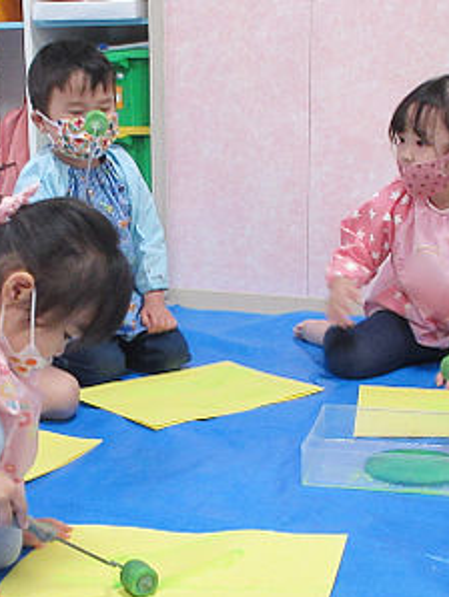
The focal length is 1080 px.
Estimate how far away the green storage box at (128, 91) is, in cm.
278.5
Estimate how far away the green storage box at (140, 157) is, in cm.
284.8
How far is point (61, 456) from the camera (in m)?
1.739
